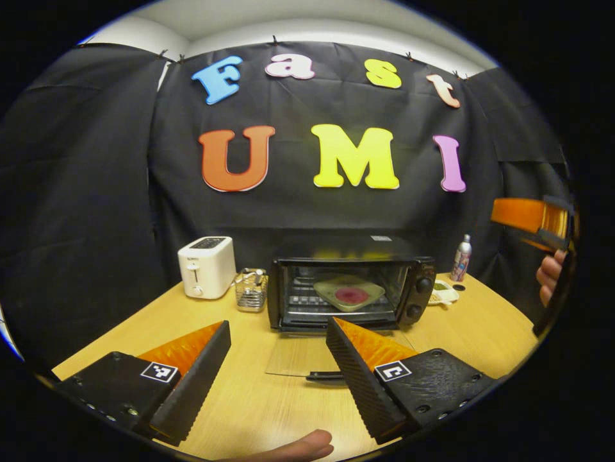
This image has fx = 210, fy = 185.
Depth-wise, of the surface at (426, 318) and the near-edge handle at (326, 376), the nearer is the near-edge handle at (326, 376).
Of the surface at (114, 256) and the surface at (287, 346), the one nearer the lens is the surface at (287, 346).
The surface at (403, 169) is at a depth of 73.8 centimetres.
